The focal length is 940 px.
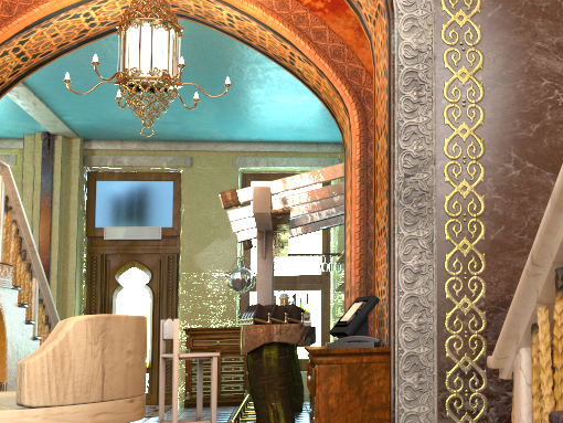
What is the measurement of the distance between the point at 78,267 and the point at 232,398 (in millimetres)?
3328

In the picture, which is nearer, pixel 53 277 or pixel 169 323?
pixel 169 323

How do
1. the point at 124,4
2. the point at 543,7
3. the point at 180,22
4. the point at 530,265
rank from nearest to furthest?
1. the point at 530,265
2. the point at 543,7
3. the point at 124,4
4. the point at 180,22

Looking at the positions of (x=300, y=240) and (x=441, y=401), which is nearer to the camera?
(x=441, y=401)

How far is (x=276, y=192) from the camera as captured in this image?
32.6 feet

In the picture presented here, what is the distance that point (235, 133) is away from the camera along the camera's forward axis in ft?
52.3

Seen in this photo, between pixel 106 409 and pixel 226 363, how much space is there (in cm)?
1398

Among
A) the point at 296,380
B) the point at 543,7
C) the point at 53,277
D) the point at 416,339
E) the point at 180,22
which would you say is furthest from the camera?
the point at 53,277

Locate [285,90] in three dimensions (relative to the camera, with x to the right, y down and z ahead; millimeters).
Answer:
(47, -1647, 13108)

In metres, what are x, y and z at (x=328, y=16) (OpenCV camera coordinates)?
(0.42, -1.82, 8.92)

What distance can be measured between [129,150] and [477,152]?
463 inches

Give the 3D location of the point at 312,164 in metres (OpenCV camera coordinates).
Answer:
(0.55, -0.82, 16.56)

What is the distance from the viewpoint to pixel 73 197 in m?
16.2

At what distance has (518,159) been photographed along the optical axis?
5.49 metres

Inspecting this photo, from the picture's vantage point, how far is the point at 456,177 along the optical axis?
547 cm

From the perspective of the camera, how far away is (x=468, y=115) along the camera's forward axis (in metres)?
5.52

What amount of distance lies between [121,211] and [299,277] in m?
3.17

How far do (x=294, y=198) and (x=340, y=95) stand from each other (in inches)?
100

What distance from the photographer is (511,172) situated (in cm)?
548

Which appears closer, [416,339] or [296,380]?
[416,339]

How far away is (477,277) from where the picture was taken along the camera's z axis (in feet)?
17.7

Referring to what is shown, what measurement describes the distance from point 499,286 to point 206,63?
23.8 feet

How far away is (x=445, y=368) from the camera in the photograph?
534 cm
